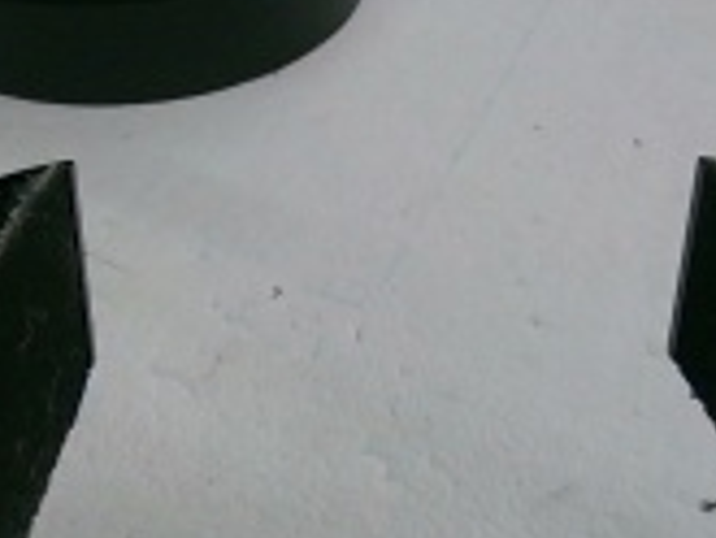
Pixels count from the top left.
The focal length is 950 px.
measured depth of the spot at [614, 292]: 21 cm.
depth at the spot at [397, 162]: 24 cm.
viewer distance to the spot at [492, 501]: 17 cm.
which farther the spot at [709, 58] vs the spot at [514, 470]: The spot at [709, 58].
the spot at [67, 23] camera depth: 23 cm.
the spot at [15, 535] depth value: 9 cm.
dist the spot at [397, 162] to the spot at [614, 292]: 6 cm.
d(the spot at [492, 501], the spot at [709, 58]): 17 cm.
